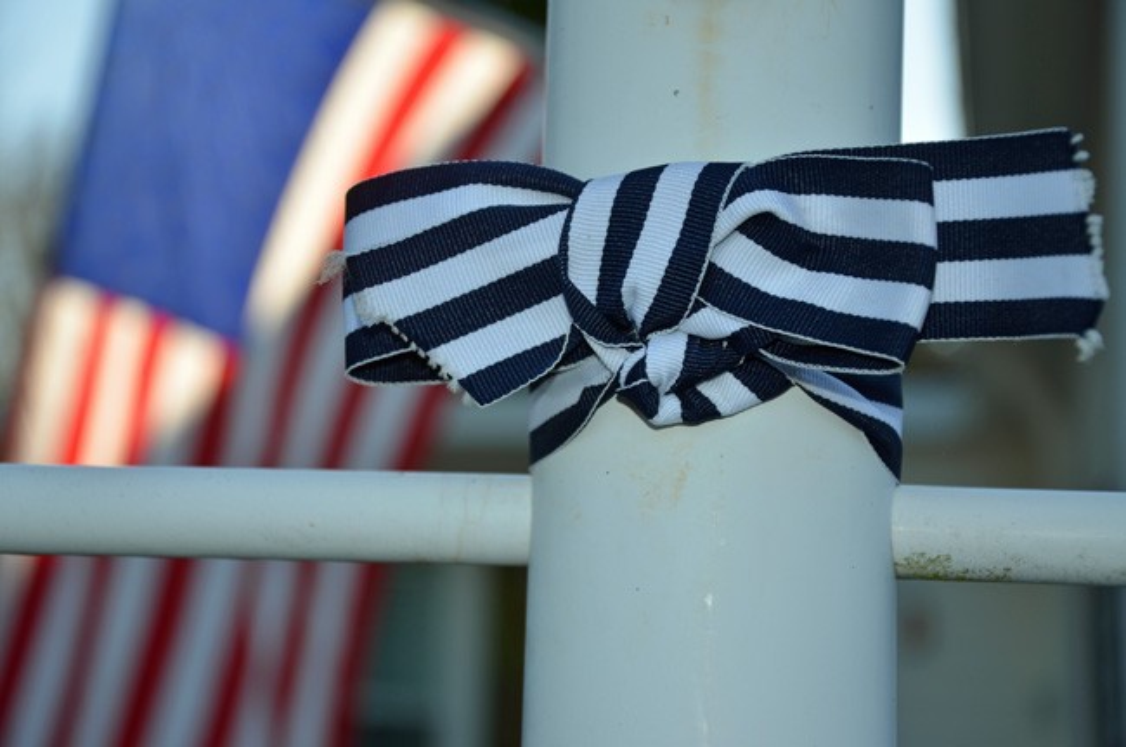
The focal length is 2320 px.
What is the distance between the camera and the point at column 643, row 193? 0.548 meters
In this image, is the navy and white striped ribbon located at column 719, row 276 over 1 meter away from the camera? No
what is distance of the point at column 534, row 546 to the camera 0.590 meters
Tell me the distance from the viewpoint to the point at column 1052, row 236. 0.543 meters
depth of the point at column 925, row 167 0.550 meters
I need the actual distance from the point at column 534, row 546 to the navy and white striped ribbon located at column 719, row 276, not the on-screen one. 0.088 meters
